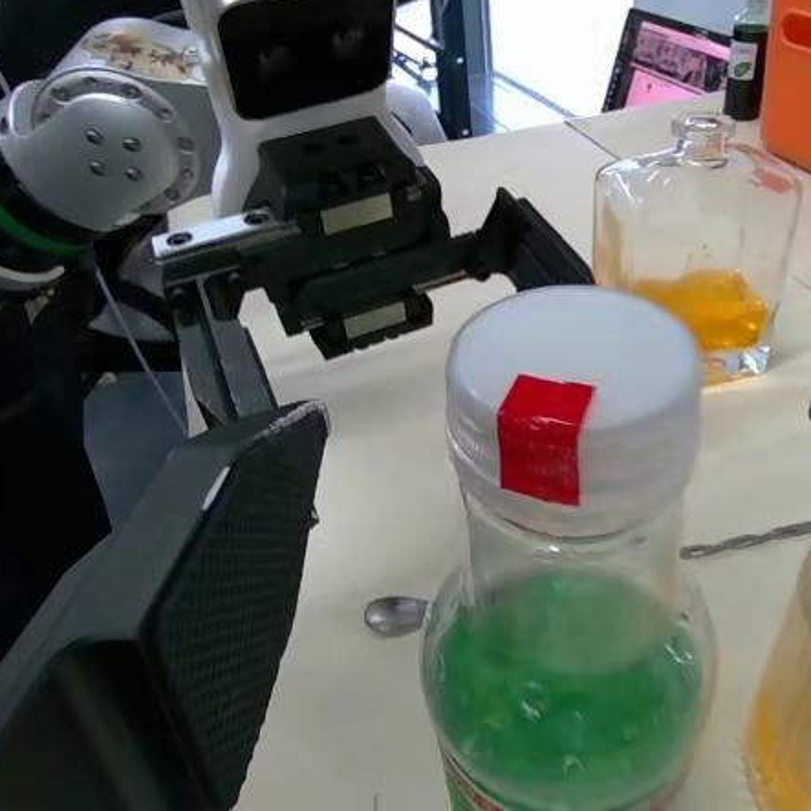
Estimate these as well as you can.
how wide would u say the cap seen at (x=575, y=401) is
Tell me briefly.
Best guess: 3.4 cm.

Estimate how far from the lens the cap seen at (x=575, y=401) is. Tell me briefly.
9.3 cm or so.

